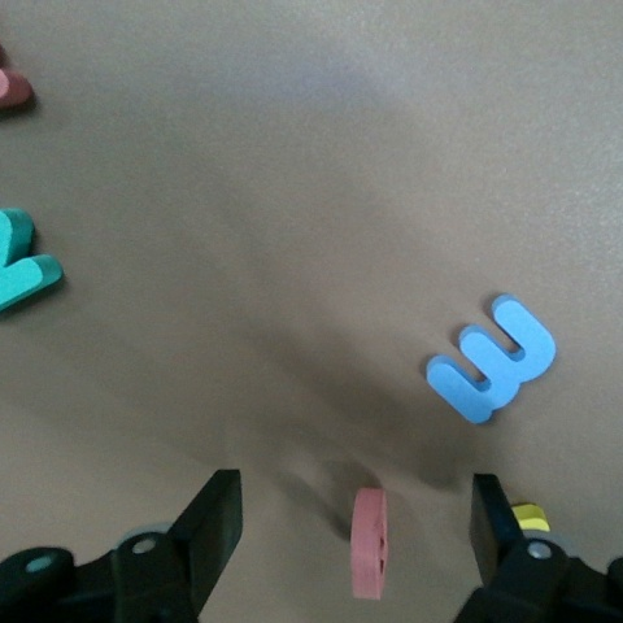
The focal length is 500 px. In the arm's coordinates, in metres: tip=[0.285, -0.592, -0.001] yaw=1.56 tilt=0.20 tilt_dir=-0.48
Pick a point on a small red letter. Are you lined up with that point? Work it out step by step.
Small red letter: pixel (367, 543)
Where the gripper would land: (356, 507)
Gap right in the picture ≈ 0.006 m
Gap up in the picture ≈ 0.000 m
Picture right, in the arm's axes = (cos(yaw), sin(yaw)) = (cos(1.56), sin(1.56)) = (0.011, 1.000)
Picture up, in the arm's axes = (-sin(yaw), cos(yaw)) = (-1.000, 0.011)
Move = gap right × picture right + gap up × picture up = 0.006 × (0.011, 1.000) + 0.000 × (-1.000, 0.011) = (0.000, 0.006) m
Target = tip + move = (0.285, -0.592) + (0.000, 0.006) = (0.285, -0.586) m
Length of the move = √(0.000² + 0.006²) = 0.006 m
Lined up (within 0.02 m)? 0.006 < 0.02, so yes
